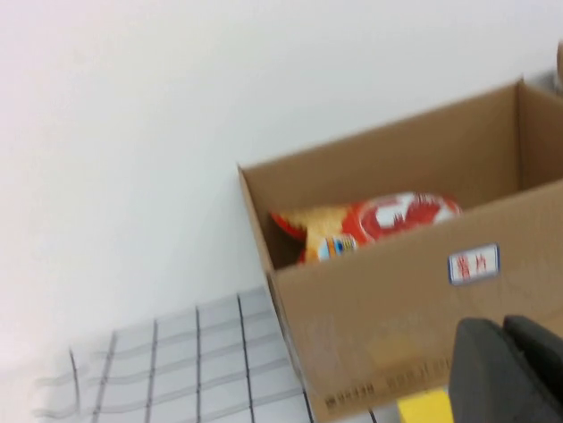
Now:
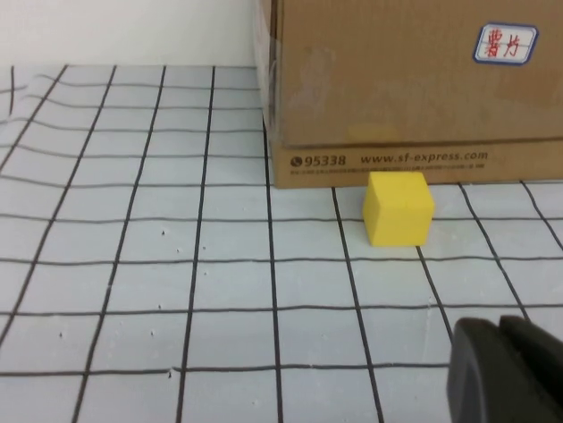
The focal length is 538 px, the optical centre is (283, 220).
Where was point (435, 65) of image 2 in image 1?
[421, 298]
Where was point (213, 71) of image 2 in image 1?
[238, 301]
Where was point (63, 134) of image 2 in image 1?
[124, 413]
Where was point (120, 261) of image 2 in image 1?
out of view
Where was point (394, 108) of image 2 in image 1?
[399, 336]
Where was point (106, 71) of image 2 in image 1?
[149, 330]
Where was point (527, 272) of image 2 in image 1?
out of view
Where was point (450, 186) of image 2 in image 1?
hidden
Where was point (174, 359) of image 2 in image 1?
out of view
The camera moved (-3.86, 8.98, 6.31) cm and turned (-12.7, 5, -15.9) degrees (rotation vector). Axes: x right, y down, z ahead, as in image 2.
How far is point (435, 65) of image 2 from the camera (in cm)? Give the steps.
In image 1: (421, 298)
Lens distortion: small
Without the rotation = (421, 298) rotated by (12.7, -5, 15.9) degrees = (361, 207)
Parallax in y = 207 - 65 = 142 px
Pixels from centre = 207 - 220 = -13 px
Depth = (focal length · move down - pixels from centre · move ahead) / parallax = (538 · 8.98 - (-13) · 6.31) / 142 = (4831.24 - (-82.03)) / 142 = 4913.27 / 142 = 34.6 cm
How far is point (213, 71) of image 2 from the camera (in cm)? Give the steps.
In image 1: (238, 301)
Lens distortion: small
Without the rotation = (238, 301) rotated by (12.7, -5, 15.9) degrees = (187, 161)
Parallax in y = 161 - 71 = 90 px
Pixels from centre = 161 - 220 = -59 px
Depth = (focal length · move down - pixels from centre · move ahead) / parallax = (538 · 8.98 - (-59) · 6.31) / 90 = (4831.24 - (-372.29)) / 90 = 5203.53 / 90 = 57.8 cm
